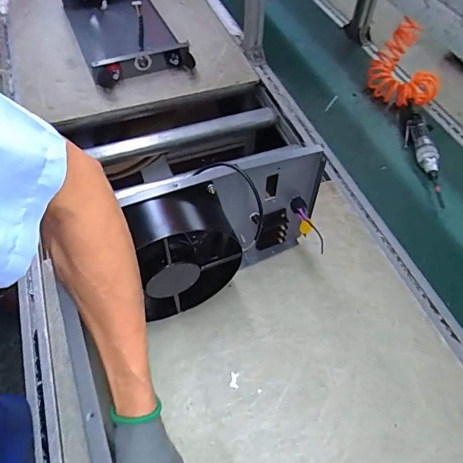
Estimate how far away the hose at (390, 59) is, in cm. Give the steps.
Edge pixels: (404, 17), (403, 106)
Physical size ≈ 21.7 cm
Size in the image = sqrt((404 - 403)^2 + (106 - 17)^2) = 89 px
Focal length ≈ 410 px
Distance = focal length * physical size / size in the image = 410 * 21.7 / 89 = 100.0 cm
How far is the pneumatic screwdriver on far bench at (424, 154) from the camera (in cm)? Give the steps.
Edge pixels: (410, 117), (444, 207)
Physical size ≈ 20.9 cm
Size in the image = sqrt((444 - 410)^2 + (207 - 117)^2) = 96 px
Distance = focal length * physical size / size in the image = 410 * 20.9 / 96 = 89.3 cm
